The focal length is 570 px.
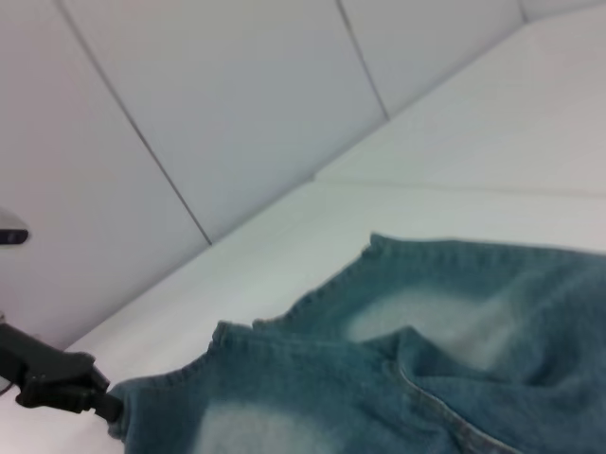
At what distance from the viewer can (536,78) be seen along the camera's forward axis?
82.9 centimetres

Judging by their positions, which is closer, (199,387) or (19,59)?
(199,387)

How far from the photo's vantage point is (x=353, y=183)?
82.2 centimetres

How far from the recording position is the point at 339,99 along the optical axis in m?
0.957

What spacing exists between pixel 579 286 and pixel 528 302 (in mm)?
34

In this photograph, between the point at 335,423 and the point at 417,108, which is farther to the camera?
the point at 417,108

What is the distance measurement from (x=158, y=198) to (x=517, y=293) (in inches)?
22.29

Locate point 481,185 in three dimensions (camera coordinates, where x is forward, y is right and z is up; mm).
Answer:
(624, 187, 46)

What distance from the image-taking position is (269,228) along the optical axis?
83.3 centimetres

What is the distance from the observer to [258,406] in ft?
1.531

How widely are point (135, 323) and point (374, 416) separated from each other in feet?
1.514

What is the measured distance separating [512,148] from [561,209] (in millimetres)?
174

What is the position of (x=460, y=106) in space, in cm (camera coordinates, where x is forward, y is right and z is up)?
(89.1, 23.4, 18.9)

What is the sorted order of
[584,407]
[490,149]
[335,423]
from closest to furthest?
[584,407] → [335,423] → [490,149]

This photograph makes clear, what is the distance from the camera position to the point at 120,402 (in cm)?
51.5

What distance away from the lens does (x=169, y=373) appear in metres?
0.571

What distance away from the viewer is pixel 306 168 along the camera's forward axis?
0.954 m

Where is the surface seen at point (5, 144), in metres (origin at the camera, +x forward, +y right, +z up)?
(0.723, -0.380, 0.105)

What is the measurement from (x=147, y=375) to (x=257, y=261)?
19.9cm

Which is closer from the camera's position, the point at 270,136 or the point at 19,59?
the point at 19,59

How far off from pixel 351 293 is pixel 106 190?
1.375 ft

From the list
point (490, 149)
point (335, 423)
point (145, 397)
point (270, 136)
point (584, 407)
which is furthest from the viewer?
point (270, 136)

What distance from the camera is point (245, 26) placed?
85.1 centimetres
